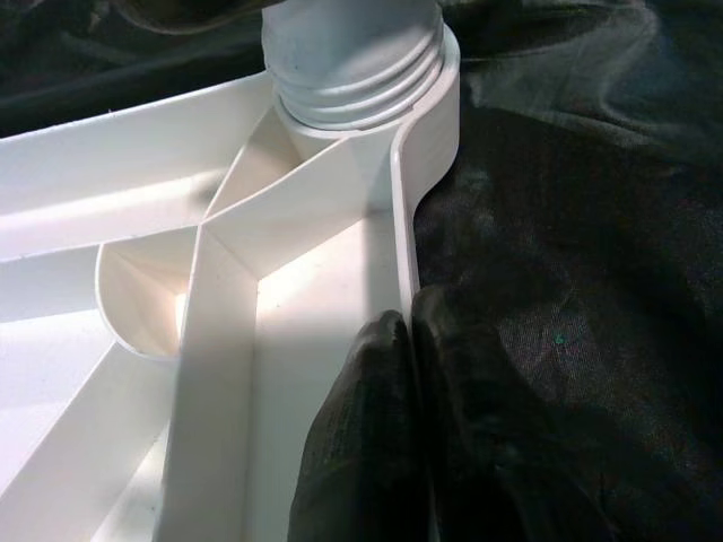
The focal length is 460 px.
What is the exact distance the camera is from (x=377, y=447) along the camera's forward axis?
0.192 ft

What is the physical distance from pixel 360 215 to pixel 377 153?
0.089 ft

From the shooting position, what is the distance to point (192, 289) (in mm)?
137

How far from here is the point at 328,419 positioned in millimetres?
65

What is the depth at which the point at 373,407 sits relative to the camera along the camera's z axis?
6.3 centimetres

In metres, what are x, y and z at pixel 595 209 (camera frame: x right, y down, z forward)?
(0.074, -0.020, 0.148)

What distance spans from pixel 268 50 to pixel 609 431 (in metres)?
0.135

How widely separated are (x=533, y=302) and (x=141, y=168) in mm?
185

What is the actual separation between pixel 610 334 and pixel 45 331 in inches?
8.40

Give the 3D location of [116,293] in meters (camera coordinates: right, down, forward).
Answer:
(-0.083, 0.008, 0.153)

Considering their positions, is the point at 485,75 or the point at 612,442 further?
the point at 485,75

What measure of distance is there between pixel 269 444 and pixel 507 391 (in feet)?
0.305

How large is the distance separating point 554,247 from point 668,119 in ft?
0.214

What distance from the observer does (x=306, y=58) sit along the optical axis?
121 millimetres

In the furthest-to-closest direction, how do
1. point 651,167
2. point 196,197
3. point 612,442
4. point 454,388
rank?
point 196,197
point 651,167
point 612,442
point 454,388

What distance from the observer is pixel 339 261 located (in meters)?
0.159

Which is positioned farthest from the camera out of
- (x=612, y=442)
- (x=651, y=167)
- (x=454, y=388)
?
(x=651, y=167)

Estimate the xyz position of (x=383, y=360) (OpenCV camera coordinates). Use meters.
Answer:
(0.003, 0.014, 0.071)

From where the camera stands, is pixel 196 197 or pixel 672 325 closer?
pixel 672 325

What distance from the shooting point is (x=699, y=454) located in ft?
0.354

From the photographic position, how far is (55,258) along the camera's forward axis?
16.6 centimetres

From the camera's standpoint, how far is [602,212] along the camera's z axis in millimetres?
147
